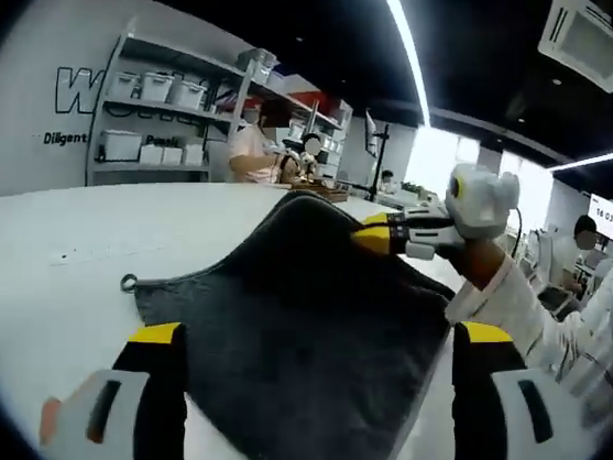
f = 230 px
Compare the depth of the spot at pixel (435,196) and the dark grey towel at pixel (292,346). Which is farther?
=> The spot at pixel (435,196)
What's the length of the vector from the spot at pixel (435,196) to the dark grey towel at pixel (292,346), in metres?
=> 3.946 metres
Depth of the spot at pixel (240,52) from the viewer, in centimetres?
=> 278.0 centimetres
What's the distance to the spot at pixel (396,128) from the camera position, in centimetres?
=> 528.0 centimetres
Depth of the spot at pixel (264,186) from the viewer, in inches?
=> 54.4 inches
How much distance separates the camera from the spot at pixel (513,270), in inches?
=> 7.6 inches
